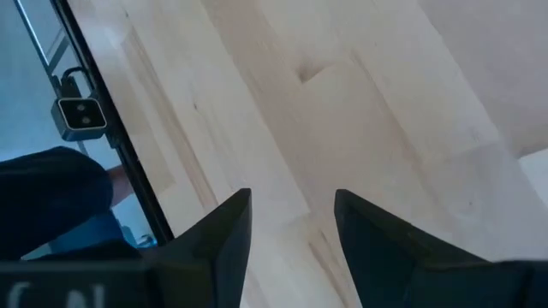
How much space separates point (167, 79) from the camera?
0.982ft

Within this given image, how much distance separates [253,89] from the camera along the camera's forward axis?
24.8 centimetres

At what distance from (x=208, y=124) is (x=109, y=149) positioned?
0.175 m

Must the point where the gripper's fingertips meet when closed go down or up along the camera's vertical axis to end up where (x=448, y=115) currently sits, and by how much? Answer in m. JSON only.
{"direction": "up", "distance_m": 0.043}

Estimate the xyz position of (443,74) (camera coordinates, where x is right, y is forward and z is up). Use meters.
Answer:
(0.110, 0.177, 0.051)

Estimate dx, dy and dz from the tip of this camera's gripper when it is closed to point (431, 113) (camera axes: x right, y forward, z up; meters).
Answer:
(0.095, 0.074, 0.045)

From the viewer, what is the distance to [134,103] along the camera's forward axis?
0.334 m

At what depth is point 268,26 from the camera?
23.2 cm

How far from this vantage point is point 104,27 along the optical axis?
341 mm

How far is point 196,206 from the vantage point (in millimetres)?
308

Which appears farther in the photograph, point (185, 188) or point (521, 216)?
point (185, 188)

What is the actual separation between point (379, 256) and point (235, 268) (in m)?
0.038

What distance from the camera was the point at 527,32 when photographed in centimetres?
15.4

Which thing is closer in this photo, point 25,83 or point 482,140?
point 482,140

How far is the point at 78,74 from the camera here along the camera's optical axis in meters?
0.367

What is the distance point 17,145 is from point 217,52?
11.384ft

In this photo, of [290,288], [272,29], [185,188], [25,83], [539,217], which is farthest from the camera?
[25,83]

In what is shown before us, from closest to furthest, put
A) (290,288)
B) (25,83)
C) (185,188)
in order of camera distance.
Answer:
1. (290,288)
2. (185,188)
3. (25,83)

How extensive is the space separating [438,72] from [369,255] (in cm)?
15.2

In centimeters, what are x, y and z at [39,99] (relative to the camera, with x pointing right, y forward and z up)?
(-199.2, 235.2, 46.5)

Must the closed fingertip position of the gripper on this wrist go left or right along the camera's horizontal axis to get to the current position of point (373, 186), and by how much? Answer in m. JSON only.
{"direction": "right", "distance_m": 0.066}

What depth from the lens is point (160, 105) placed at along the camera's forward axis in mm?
311

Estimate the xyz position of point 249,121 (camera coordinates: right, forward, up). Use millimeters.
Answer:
(-21, 256, 30)

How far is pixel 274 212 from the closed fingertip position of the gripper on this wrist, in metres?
0.153

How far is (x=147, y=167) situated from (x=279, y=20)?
23.3 cm

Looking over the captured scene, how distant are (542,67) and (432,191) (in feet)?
0.301

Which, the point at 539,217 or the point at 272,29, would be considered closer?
the point at 539,217
